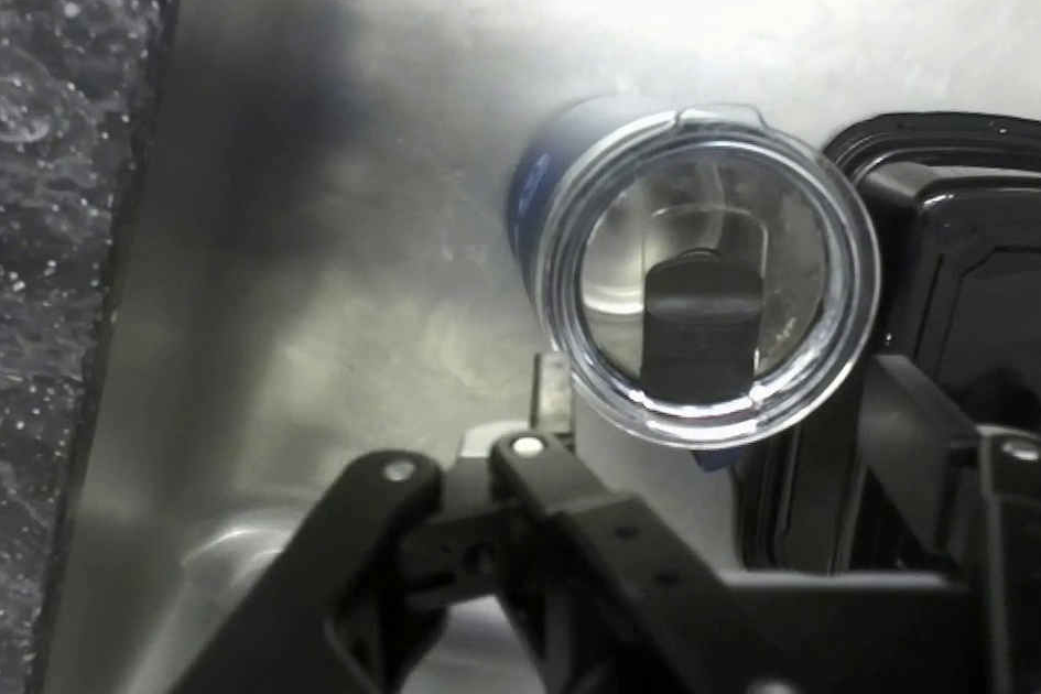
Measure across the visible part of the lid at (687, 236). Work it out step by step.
True size ≈ 9.5 cm
Opposite edges: (631, 132), (790, 424)
Size in pixels = √((790 - 631)² + (424 - 132)²) = 332 px
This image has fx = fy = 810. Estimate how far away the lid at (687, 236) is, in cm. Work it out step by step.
Depth = focal length × true size / size in pixels = 810 × 9.5 / 332 = 23.2 cm
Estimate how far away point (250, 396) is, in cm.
31.4
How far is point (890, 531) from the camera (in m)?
0.325
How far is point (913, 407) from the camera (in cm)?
14.3
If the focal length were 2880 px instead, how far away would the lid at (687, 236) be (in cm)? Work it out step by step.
Depth = focal length × true size / size in pixels = 2880 × 9.5 / 332 = 82.4 cm
